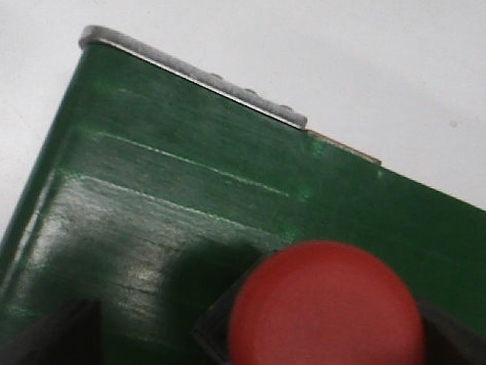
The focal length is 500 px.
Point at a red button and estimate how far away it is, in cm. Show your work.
Location: (328, 338)
Edge pixels: (229, 345), (424, 345)
Size in the image = 424 - 229 = 195 px
Real size ≈ 3.9 cm
Distance = focal length * real size / size in the image = 500 * 3.9 / 195 = 10.0 cm
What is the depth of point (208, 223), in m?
0.167
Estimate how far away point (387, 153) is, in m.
0.265
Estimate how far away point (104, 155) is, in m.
0.161
